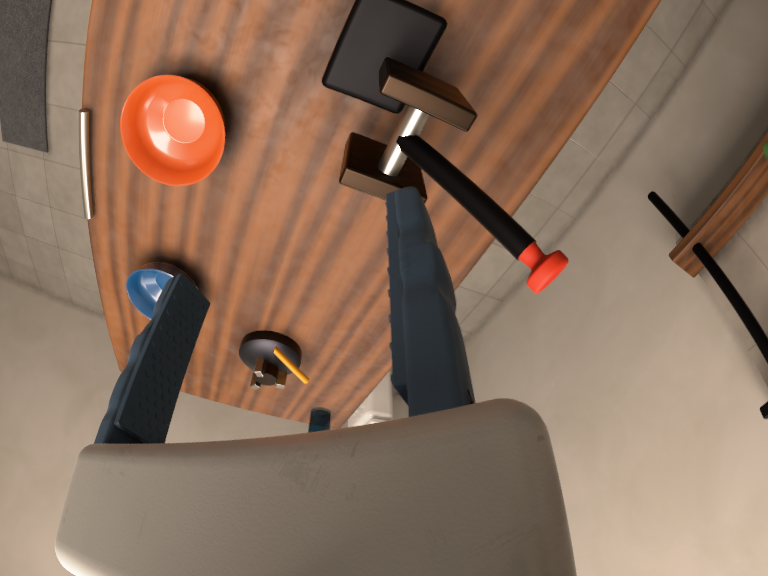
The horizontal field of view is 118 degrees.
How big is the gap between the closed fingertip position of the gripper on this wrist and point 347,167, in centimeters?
26.9

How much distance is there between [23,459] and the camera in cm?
118.5

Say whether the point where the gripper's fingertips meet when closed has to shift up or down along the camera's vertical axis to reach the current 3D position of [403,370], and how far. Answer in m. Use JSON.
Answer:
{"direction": "down", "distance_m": 0.043}

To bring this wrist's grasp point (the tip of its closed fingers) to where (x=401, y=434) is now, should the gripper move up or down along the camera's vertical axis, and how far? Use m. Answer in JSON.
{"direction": "down", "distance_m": 0.048}

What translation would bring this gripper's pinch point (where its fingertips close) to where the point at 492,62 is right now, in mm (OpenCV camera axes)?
(141, -275, 287)

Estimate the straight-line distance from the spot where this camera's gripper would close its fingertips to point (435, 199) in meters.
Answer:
0.465

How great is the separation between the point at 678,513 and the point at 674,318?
62.5cm

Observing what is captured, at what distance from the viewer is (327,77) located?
39.5 cm

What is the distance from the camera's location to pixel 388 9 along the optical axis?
337 mm

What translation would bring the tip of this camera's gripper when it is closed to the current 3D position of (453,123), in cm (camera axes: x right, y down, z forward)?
(6.5, -13.8, 20.9)

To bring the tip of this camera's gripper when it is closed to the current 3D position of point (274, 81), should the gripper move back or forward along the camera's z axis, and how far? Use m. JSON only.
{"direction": "forward", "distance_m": 0.302}

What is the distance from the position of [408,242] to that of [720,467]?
1.196 meters

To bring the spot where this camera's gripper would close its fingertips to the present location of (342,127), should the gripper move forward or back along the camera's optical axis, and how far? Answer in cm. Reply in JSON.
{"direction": "forward", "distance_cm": 35.6}

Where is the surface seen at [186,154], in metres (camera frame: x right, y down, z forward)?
(-0.300, -0.202, 0.488)

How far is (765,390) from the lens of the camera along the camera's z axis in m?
0.599

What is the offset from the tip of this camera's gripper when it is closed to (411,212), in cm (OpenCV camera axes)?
(0.5, 0.3, -2.2)

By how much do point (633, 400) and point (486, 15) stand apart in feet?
3.998

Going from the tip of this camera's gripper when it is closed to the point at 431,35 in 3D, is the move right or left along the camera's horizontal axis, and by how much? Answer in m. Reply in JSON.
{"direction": "right", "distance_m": 0.051}

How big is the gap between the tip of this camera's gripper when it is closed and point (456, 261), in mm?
552

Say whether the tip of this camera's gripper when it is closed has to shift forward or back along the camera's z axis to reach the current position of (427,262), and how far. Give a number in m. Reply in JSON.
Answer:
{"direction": "back", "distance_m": 0.040}
